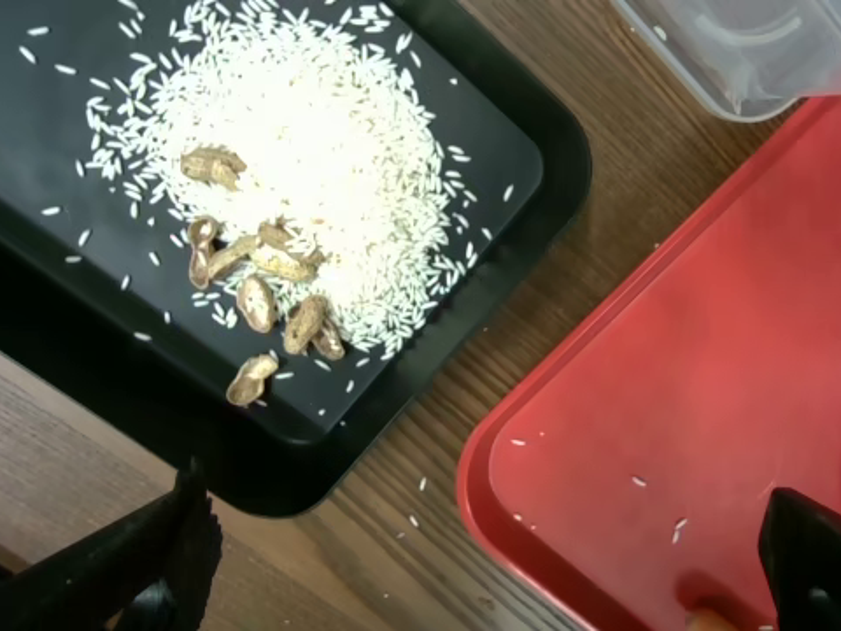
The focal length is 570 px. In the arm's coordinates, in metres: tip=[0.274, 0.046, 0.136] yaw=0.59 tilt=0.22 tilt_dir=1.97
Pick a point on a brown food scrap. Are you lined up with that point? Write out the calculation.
Brown food scrap: at (246, 391)
Spot straight below the gripper: (473, 334)
Error right in the picture ≈ -0.094 m
Error up in the picture ≈ -0.033 m
Picture right, in the arm's axes = (cos(yaw), sin(yaw)) = (cos(0.59), sin(0.59)) = (0.831, 0.556)
Picture up, in the arm's axes = (-sin(yaw), cos(yaw)) = (-0.556, 0.831)
Move = error right × picture right + error up × picture up = -0.094 × (0.831, 0.556) + (-0.033) × (-0.556, 0.831) = (-0.060, -0.080) m
Target = tip + move = (0.274, 0.046) + (-0.060, -0.080) = (0.214, -0.034) m
Distance to move = √((-0.060)² + (-0.080)²) = 0.100 m
Lined up (within 0.02 m)? 0.100 ≥ 0.02, so no
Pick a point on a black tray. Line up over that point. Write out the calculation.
Black tray: at (39, 309)
Spot straight below the gripper: (473, 334)
Error right in the picture ≈ -0.167 m
Error up in the picture ≈ 0.004 m
Picture right, in the arm's axes = (cos(yaw), sin(yaw)) = (cos(0.59), sin(0.59)) = (0.831, 0.556)
Picture up, in the arm's axes = (-sin(yaw), cos(yaw)) = (-0.556, 0.831)
Move = error right × picture right + error up × picture up = -0.167 × (0.831, 0.556) + 0.004 × (-0.556, 0.831) = (-0.141, -0.090) m
Target = tip + move = (0.274, 0.046) + (-0.141, -0.090) = (0.133, -0.044) m
Distance to move = √((-0.141)² + (-0.090)²) = 0.167 m
Lined up before the move (within 0.02 m)? 0.167 ≥ 0.02, so no
